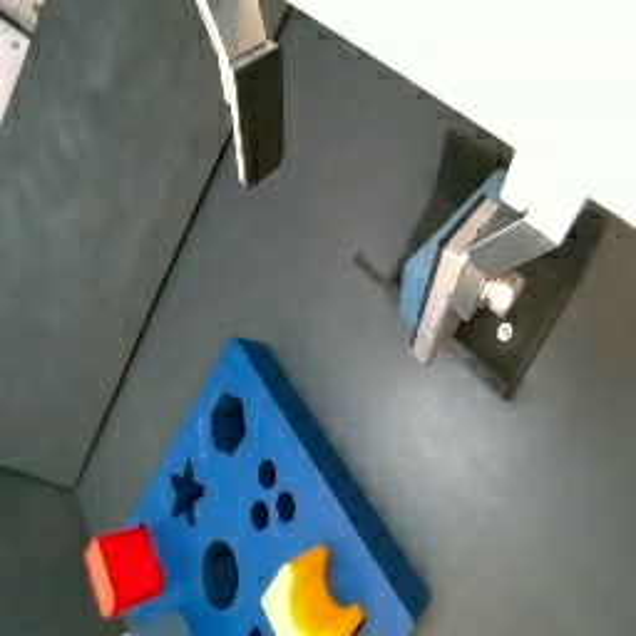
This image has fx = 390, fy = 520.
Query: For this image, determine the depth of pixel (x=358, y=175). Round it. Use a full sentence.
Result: The range from the camera to pixel (x=358, y=175) is 38 centimeters.
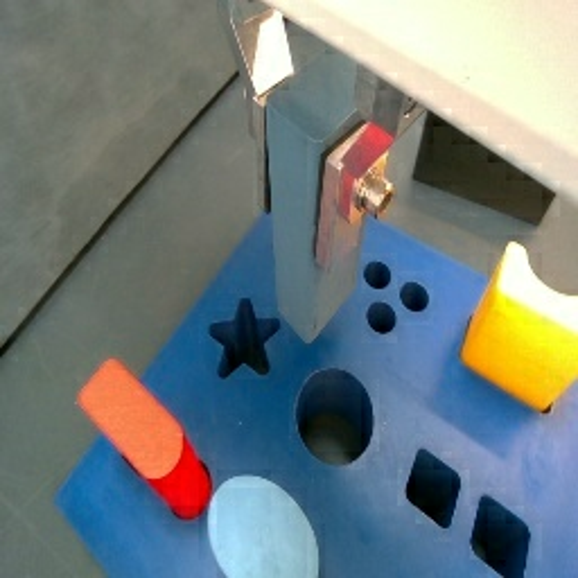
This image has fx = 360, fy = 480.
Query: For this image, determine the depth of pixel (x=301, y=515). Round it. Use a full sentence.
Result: The range from the camera to pixel (x=301, y=515) is 13 centimeters.
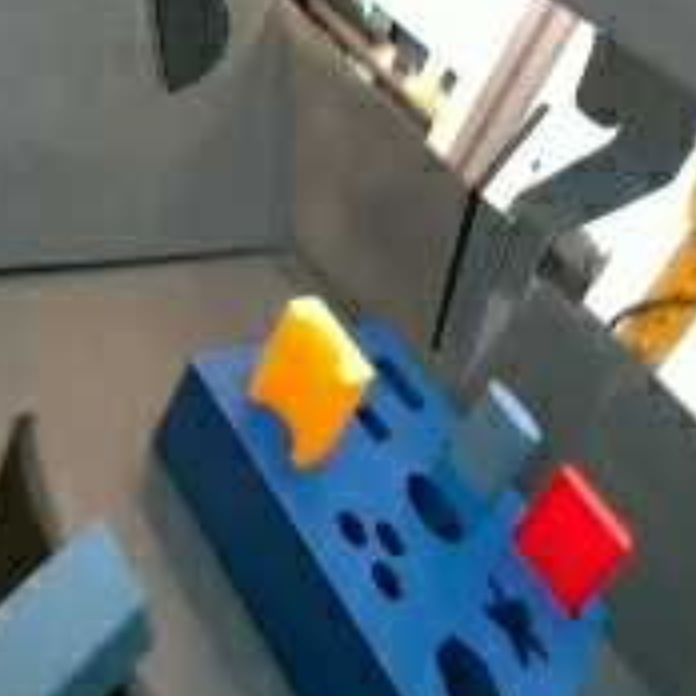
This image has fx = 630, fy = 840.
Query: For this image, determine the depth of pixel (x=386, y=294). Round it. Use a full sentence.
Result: The range from the camera to pixel (x=386, y=294) is 61 centimeters.
